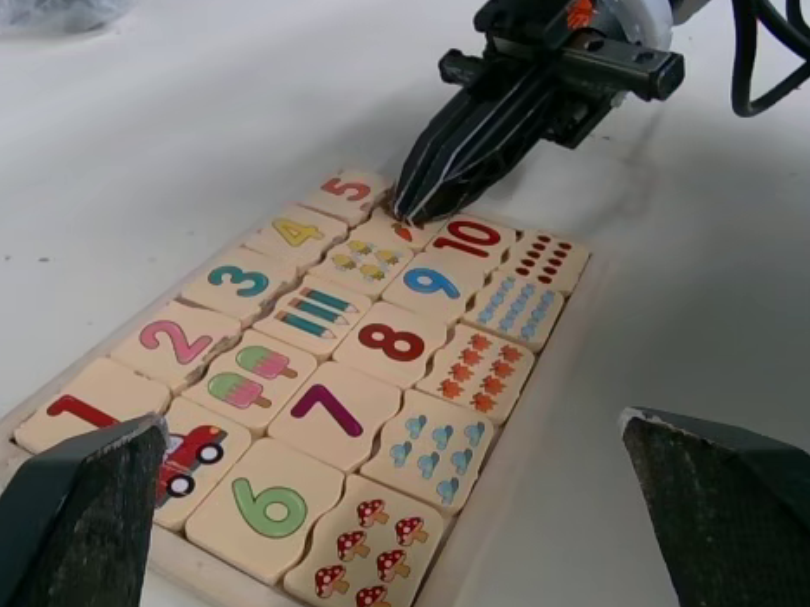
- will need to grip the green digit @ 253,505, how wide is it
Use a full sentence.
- The green digit @ 253,505 is approximately 1.7 centimetres in width.
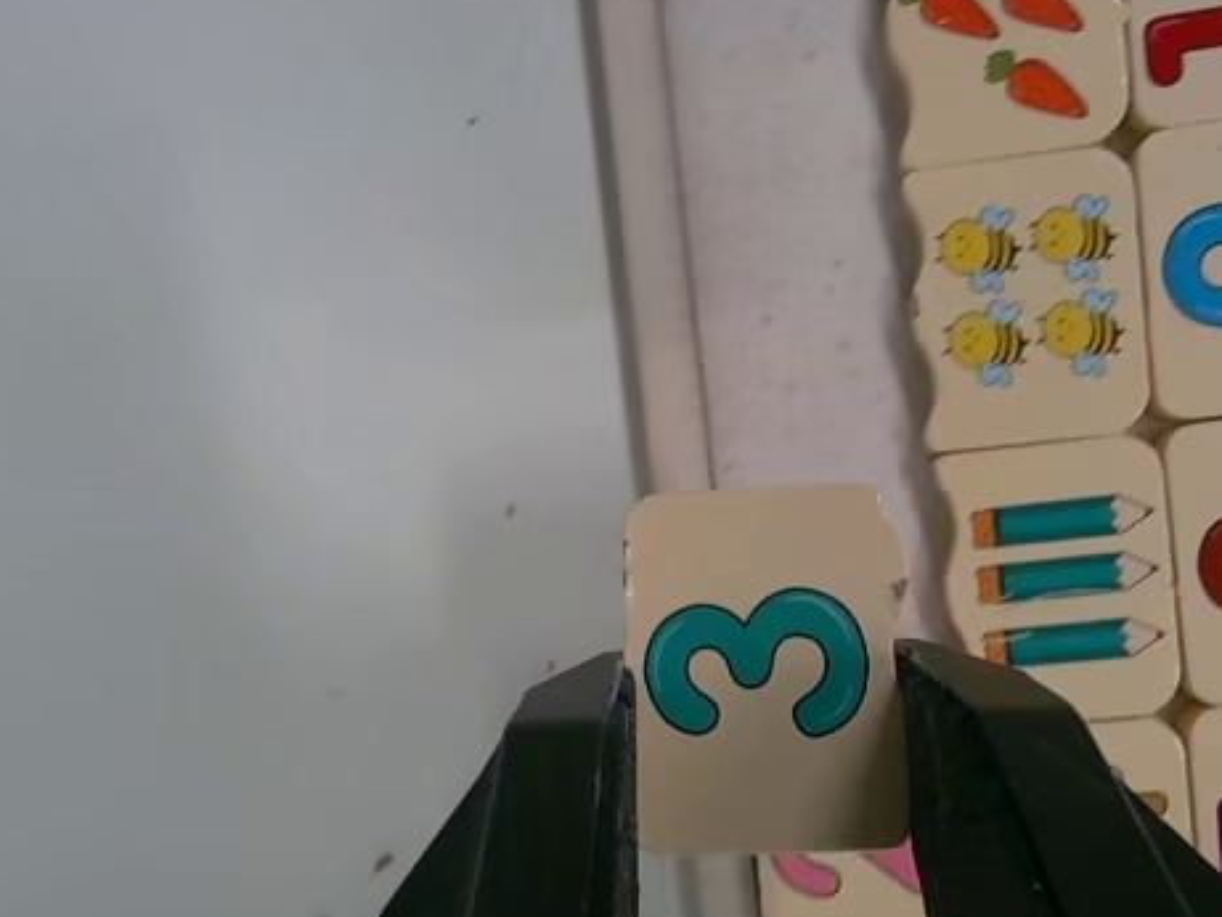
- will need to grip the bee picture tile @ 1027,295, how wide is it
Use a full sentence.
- The bee picture tile @ 1027,295 is approximately 2.8 centimetres in width.
